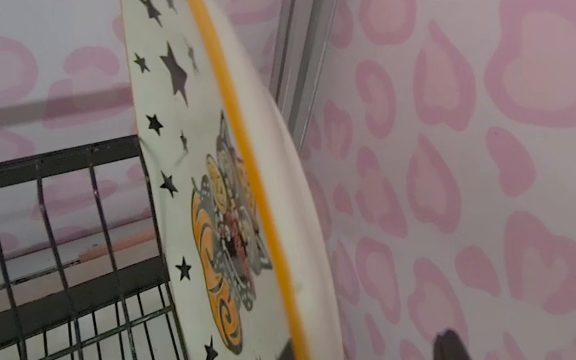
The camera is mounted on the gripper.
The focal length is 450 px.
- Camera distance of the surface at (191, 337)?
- 203 mm
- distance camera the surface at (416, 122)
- 299 mm
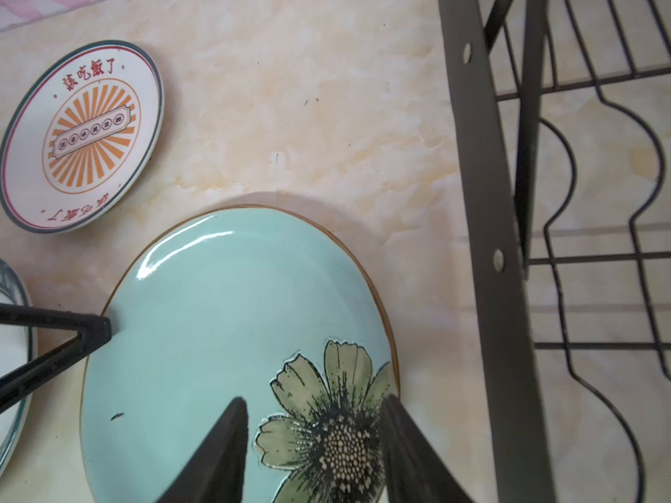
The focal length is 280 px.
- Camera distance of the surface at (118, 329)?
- 179 mm
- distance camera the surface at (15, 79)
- 289 mm
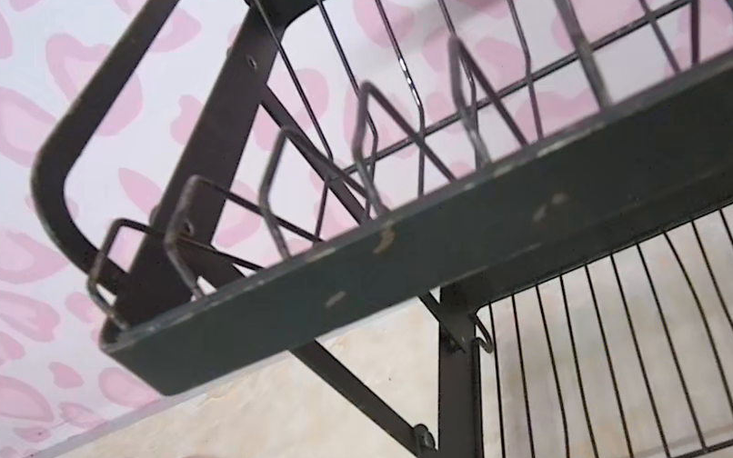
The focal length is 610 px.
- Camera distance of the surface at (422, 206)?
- 112 mm
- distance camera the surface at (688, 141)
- 97 mm
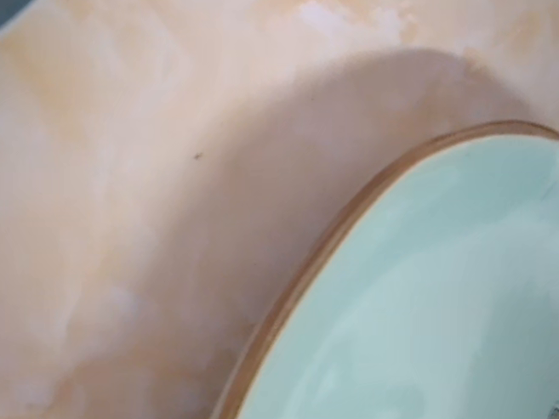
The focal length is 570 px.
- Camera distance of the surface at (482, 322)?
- 164 mm
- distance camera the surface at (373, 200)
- 118 mm
